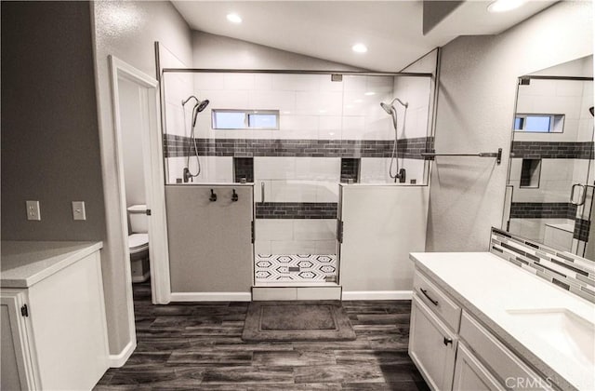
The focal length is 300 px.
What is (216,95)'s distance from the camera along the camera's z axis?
139 inches

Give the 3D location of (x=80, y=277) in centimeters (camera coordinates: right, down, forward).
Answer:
(-126, 48, 176)

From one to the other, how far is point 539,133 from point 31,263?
2849 millimetres

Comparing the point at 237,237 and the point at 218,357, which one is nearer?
the point at 218,357

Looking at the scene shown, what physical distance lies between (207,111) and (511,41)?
2.94 meters

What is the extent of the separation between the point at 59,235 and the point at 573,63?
3028 millimetres

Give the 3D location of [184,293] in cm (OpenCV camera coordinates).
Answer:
(-112, 98, 302)

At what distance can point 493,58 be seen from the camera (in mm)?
2055

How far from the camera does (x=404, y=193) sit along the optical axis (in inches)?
117

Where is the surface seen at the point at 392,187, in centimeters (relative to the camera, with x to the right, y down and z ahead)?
(93, -8, 296)

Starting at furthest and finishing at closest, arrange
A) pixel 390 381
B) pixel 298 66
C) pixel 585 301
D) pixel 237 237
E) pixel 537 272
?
1. pixel 298 66
2. pixel 237 237
3. pixel 390 381
4. pixel 537 272
5. pixel 585 301

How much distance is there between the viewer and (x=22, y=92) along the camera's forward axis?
69.1 inches

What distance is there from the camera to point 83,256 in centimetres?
177

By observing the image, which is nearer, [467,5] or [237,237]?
[467,5]

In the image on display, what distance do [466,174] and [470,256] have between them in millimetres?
682

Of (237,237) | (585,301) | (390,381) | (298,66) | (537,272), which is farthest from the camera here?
(298,66)

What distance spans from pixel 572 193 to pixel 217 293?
112 inches

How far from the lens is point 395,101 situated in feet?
11.5

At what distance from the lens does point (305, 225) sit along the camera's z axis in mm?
3934

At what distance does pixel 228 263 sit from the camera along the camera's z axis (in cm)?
300

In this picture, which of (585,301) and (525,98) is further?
(525,98)

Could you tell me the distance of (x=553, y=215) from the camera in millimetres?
1646

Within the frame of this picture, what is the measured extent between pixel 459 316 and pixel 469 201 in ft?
3.70
